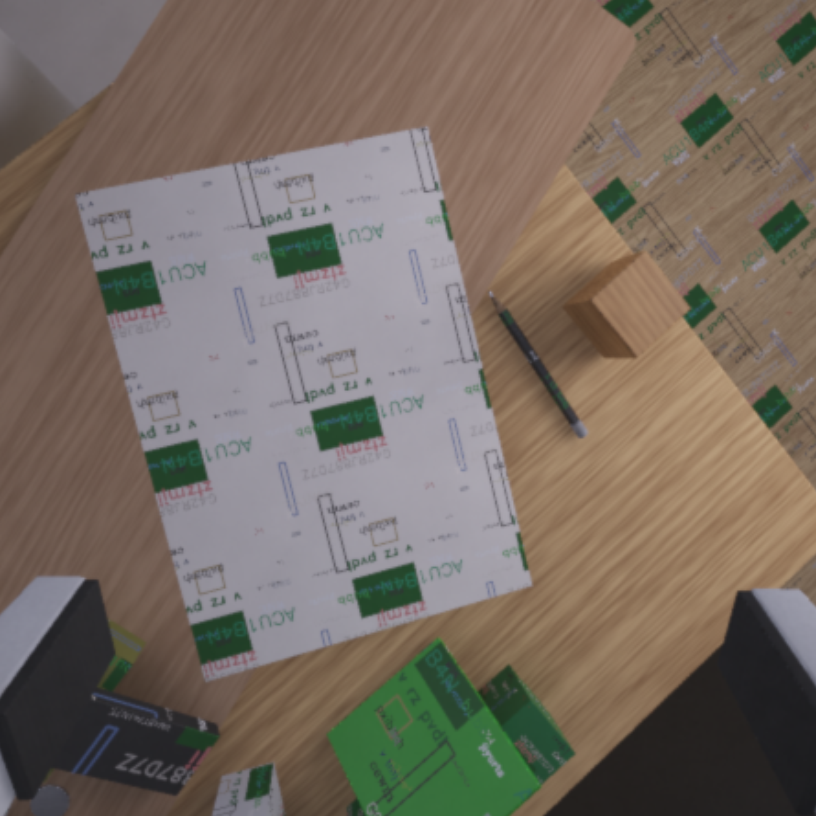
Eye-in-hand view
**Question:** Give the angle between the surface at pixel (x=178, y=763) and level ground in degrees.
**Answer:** 23

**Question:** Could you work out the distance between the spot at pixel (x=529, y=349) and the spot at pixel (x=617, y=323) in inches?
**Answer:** 2.2

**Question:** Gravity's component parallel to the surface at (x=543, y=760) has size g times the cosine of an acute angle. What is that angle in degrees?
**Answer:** 90

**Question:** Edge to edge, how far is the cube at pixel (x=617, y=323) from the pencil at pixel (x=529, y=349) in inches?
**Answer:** 1.2

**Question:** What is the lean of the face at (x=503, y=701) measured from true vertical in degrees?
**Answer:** 0

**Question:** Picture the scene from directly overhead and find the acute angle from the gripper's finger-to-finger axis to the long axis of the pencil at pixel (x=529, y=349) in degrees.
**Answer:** 55

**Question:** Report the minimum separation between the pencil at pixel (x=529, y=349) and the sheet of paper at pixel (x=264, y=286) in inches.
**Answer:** 0.6

